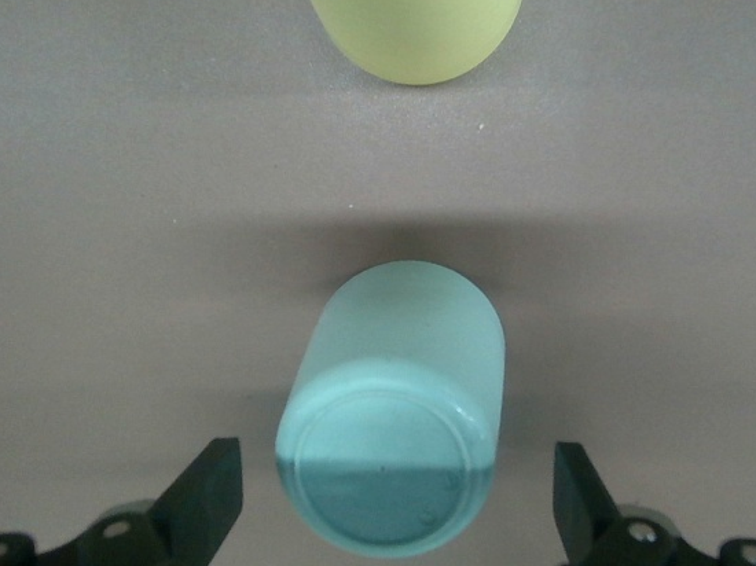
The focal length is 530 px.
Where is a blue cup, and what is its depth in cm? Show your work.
Pixel: (386, 438)
Edges: (297, 376), (495, 442)
Size in the image = sqrt((495 - 297)^2 + (442 - 376)^2) = 209 px
Real size: about 5.5 cm
Depth = focal length * real size / size in the image = 530 * 5.5 / 209 = 13.9 cm
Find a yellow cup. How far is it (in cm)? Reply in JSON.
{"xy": [417, 4], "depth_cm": 12.6}
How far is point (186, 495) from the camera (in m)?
0.117
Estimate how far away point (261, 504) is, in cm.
22.9
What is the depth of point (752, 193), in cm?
19.9
